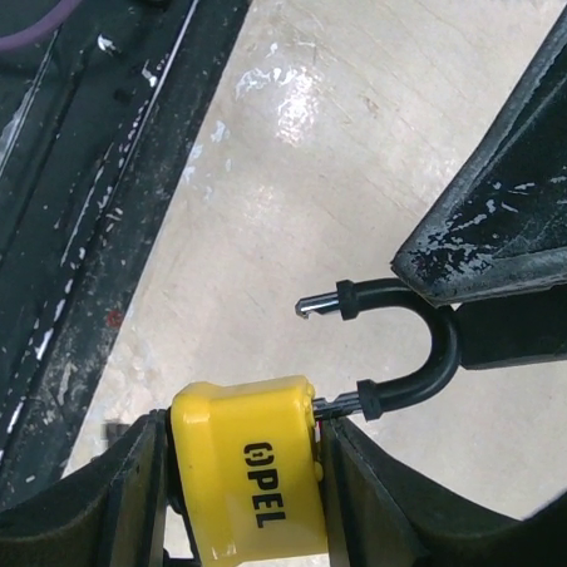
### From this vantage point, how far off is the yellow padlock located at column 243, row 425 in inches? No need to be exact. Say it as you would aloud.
Five inches.

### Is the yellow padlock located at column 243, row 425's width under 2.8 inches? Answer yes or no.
Yes.

